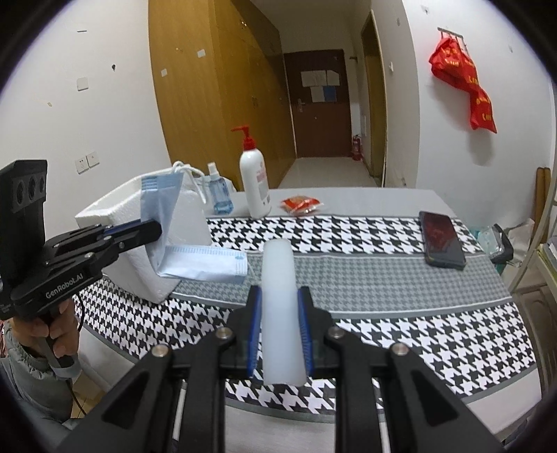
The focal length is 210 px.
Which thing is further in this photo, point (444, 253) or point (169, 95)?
point (169, 95)

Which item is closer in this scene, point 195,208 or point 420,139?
point 195,208

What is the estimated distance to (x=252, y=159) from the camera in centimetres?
40.1

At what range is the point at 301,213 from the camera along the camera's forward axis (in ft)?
1.505

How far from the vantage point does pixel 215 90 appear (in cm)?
117.5

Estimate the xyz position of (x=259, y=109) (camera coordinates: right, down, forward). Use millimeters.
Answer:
(-206, -1320, 1918)

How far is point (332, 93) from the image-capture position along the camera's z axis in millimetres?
3003

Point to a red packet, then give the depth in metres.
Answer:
(301, 204), 0.442 metres

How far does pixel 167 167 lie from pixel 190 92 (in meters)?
0.660

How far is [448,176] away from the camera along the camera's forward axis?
1.029 metres

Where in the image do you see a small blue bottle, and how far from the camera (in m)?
[219, 193], 0.491 m

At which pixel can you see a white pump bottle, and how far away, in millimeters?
(255, 188), 426 millimeters

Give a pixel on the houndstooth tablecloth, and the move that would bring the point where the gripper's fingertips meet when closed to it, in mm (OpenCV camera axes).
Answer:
(382,262), offset (158, 3, 171)

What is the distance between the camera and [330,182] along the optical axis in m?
2.637

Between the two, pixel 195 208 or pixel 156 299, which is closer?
pixel 156 299

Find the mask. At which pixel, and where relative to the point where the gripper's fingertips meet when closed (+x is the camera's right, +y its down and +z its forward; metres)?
(162, 195), offset (-0.101, -0.072, 0.031)

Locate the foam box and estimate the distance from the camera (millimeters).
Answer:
(118, 206), 207 millimeters

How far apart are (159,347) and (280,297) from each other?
7.2 cm

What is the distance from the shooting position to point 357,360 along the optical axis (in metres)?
0.061

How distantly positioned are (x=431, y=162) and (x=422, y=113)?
318 millimetres

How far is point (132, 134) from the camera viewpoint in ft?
3.682

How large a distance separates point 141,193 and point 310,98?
3.887 metres

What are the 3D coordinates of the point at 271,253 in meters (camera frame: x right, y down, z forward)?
(-0.005, 0.012, 0.150)
